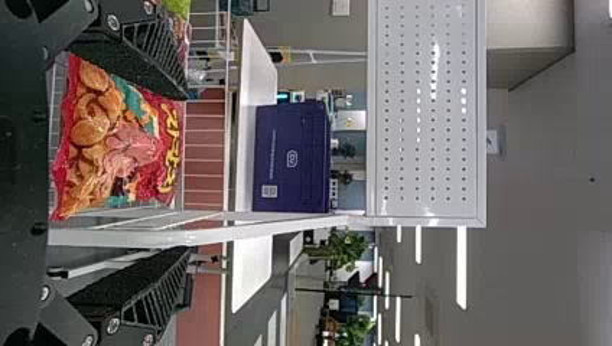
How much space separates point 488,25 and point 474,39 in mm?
1987

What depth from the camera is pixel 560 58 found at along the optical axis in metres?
2.17

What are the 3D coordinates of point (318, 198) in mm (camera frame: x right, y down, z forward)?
(33, 115, 1359)

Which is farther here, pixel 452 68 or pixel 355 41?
pixel 355 41

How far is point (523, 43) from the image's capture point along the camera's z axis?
2072 millimetres

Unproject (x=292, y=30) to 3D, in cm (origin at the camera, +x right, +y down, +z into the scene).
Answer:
(-13.7, -104.3, 231.3)

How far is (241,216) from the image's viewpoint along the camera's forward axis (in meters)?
0.55

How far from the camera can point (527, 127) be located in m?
2.55

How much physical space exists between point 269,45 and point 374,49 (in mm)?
1980

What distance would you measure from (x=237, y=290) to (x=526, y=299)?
2.46m

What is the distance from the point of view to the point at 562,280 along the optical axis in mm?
2103

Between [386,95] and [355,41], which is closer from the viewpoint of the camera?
[386,95]

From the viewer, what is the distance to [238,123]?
125.8 centimetres

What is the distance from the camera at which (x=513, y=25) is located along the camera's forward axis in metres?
2.09

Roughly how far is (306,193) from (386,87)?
2.902 feet

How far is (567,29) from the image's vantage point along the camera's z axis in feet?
6.70

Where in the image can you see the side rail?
(145, 234)

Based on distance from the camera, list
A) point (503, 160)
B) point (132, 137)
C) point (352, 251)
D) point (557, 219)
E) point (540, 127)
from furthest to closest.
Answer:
point (352, 251) > point (503, 160) > point (540, 127) > point (557, 219) > point (132, 137)
